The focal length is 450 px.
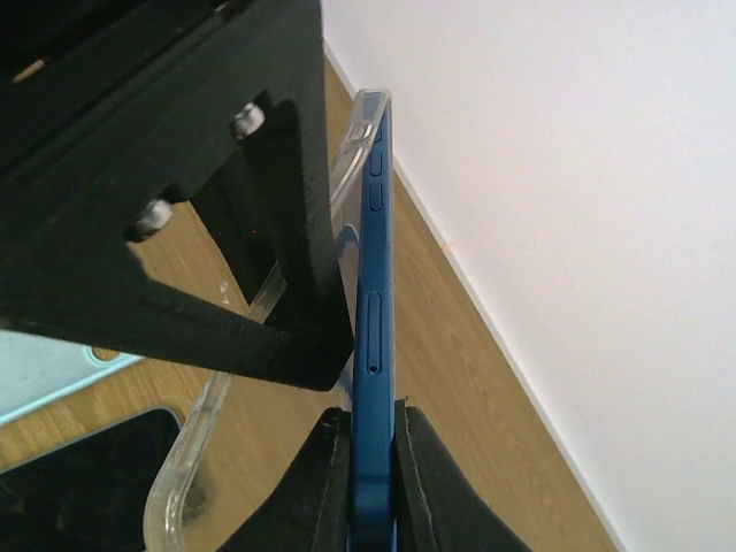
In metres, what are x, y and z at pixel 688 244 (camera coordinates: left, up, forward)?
(-0.268, 0.028, 0.374)

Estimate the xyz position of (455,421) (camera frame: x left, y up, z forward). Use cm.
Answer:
(-8.1, -13.6, 42.4)

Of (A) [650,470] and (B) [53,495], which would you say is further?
(A) [650,470]

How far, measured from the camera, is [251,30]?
0.060 meters

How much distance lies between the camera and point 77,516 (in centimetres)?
23.1

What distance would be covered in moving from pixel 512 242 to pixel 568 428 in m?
0.224

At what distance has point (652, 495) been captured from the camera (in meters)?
0.472

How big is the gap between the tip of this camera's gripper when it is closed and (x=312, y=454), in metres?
0.028

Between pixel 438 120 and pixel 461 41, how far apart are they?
0.257 ft

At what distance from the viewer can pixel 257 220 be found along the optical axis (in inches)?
4.16

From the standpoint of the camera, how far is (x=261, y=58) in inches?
2.50

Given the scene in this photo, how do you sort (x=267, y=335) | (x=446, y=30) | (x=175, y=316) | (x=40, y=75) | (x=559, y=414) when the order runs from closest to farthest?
(x=40, y=75) → (x=175, y=316) → (x=267, y=335) → (x=446, y=30) → (x=559, y=414)

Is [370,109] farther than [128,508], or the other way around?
[128,508]

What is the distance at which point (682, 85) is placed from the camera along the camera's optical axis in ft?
1.120

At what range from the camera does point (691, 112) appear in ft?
1.126

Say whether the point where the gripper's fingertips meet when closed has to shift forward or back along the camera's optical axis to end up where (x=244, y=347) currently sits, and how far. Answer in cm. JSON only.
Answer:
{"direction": "back", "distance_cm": 1.8}

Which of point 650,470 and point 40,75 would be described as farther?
point 650,470

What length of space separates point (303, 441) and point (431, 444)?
0.912 ft

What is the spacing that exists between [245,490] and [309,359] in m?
0.239

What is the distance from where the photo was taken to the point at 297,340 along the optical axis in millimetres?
93

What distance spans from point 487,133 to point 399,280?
173 millimetres

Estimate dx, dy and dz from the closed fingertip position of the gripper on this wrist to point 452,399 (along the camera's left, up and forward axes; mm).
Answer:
(-79, -84, 337)

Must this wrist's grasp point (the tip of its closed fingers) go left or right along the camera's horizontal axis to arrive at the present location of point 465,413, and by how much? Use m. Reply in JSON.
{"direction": "right", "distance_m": 0.092}

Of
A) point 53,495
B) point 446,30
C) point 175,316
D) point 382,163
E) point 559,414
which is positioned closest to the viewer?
point 175,316

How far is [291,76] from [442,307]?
0.420m

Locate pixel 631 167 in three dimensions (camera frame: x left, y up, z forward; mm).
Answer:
(-224, 95, 382)

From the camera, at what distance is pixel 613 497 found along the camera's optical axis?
19.79 inches
